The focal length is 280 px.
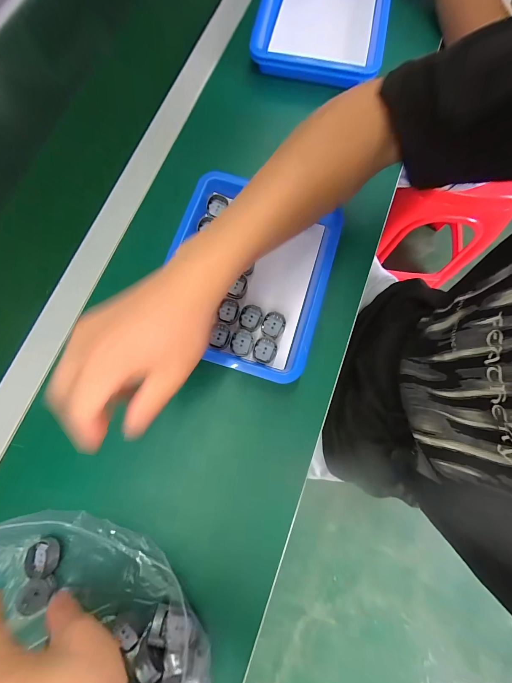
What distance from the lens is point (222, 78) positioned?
1.391 feet

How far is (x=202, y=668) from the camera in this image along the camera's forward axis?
0.767 ft

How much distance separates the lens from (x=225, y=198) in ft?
1.125

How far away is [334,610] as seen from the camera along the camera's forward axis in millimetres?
908

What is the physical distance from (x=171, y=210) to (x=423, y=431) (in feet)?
2.180

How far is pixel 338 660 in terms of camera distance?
862 millimetres

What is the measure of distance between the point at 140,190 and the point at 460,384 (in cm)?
75.7

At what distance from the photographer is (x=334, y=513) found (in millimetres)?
950

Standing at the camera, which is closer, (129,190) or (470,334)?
(470,334)

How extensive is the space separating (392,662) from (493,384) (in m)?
1.165

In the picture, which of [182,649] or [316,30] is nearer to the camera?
[182,649]

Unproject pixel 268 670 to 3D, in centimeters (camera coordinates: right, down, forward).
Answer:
(3.5, 96.2, 83.2)

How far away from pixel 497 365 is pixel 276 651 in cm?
112.8

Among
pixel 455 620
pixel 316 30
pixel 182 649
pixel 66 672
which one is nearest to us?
pixel 66 672

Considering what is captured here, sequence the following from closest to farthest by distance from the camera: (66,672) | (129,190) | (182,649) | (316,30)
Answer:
(66,672) → (182,649) → (316,30) → (129,190)

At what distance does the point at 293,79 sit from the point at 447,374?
441 millimetres

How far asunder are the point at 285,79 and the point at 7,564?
0.652 m

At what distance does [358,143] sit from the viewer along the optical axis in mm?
202

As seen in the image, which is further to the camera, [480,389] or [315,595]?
[315,595]

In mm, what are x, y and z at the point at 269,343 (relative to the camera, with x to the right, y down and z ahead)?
(14, 2, 306)

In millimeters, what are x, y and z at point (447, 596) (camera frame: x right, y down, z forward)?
(573, 765, 854)

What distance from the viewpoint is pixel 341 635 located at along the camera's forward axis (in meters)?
0.887

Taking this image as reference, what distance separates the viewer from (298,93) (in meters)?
0.422
